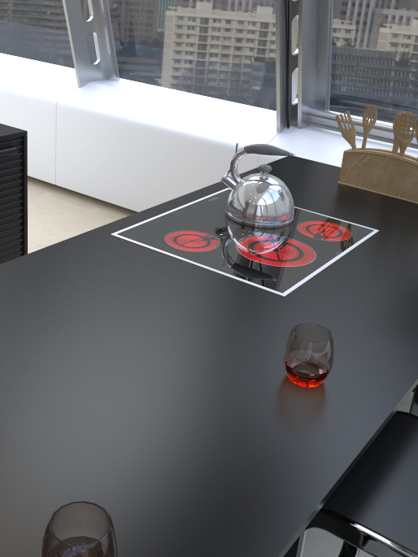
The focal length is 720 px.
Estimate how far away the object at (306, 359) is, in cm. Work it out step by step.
Endpoints: (308, 323), (308, 387)
Real size ≈ 12.5 cm
Apparent size = 387 − 323 = 64 px
Distance = focal length × real size ÷ apparent size = 720 × 12.5 ÷ 64 = 140.6 cm
